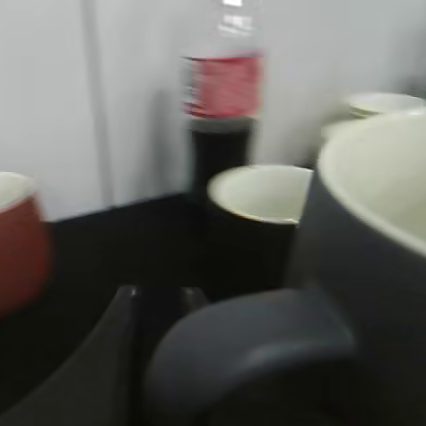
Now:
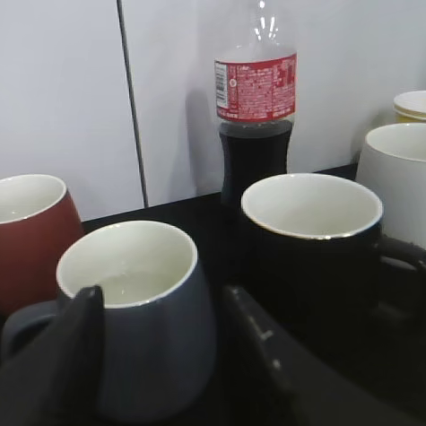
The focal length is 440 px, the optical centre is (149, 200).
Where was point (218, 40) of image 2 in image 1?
[183, 38]
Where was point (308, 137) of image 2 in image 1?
[268, 137]
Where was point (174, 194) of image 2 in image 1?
[137, 193]
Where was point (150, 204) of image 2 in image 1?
[115, 203]
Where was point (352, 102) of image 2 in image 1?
[308, 104]
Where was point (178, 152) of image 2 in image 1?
[143, 151]
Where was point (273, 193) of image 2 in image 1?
[245, 187]
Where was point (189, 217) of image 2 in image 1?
[155, 216]
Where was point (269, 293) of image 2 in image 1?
[247, 286]
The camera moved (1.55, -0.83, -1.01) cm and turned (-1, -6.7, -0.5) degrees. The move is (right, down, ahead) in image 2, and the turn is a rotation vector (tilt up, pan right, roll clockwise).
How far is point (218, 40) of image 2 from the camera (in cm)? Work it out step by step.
Same point in image 1: (183, 38)
Lens distortion: small
Without the rotation = (183, 38) rotated by (1, 6.7, 0.5) degrees = (237, 27)
Disparity in x = 237 − 218 = 19 px
Pixels from centre = 237 − 149 = 88 px
Depth = (focal length × move right − pixels from centre × move ahead) / disparity = (440 × 1.55 − 88 × (-1.01)) / 19 = (682 − (-88.88)) / 19 = 770.88 / 19 = 40.6 cm
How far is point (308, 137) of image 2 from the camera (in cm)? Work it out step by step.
Same point in image 1: (268, 137)
Lens distortion: small
Without the rotation = (268, 137) rotated by (1, 6.7, 0.5) degrees = (326, 128)
Disparity in x = 326 − 308 = 18 px
Pixels from centre = 326 − 149 = 177 px
Depth = (focal length × move right − pixels from centre × move ahead) / disparity = (440 × 1.55 − 177 × (-1.01)) / 18 = (682 − (-178.77)) / 18 = 860.77 / 18 = 47.8 cm
